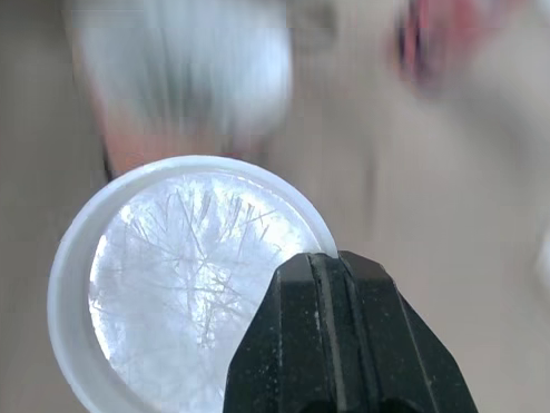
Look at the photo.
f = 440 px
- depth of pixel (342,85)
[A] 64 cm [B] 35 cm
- [B]
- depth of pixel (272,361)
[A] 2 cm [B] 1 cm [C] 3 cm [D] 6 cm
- [D]
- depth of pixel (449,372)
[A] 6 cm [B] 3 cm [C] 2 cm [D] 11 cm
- [A]
